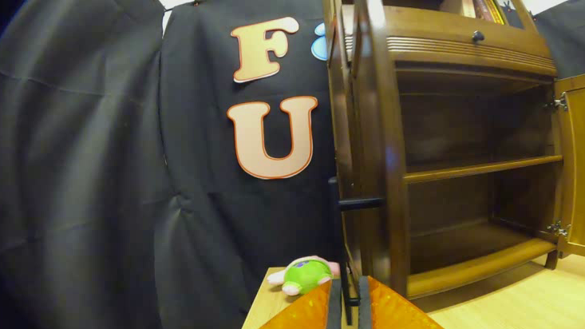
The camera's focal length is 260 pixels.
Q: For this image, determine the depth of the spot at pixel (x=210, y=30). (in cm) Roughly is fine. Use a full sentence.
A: Relative to the camera, the spot at pixel (x=210, y=30) sits at a depth of 95 cm.
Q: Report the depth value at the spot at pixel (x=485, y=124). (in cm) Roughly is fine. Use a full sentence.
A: Relative to the camera, the spot at pixel (x=485, y=124) sits at a depth of 71 cm.
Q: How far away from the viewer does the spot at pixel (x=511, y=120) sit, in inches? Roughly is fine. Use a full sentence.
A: The spot at pixel (x=511, y=120) is at a depth of 23 in.
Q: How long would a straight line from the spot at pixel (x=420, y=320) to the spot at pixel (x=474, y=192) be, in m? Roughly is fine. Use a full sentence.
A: The estimated distance from the spot at pixel (x=474, y=192) to the spot at pixel (x=420, y=320) is 0.91 m.
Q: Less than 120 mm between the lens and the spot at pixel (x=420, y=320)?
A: Yes.
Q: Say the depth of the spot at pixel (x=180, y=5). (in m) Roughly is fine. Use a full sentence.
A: The z-distance from the camera to the spot at pixel (x=180, y=5) is 0.97 m.
